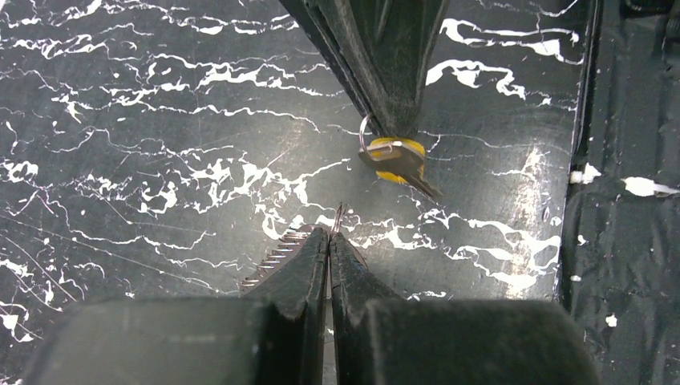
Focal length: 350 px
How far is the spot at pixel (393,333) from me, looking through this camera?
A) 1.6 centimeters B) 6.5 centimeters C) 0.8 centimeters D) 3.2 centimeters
D
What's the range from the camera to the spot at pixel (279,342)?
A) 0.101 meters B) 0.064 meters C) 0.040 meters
C
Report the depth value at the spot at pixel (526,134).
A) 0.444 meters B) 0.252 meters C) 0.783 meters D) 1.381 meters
B
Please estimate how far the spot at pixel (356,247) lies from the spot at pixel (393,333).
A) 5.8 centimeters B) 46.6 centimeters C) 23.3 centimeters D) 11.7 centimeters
C
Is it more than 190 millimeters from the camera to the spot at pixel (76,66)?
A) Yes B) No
A
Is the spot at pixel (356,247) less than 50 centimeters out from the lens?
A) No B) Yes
B
